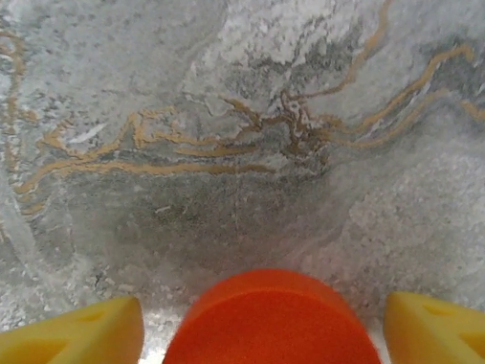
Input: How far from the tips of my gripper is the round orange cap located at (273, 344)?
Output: approximately 0.6 inches
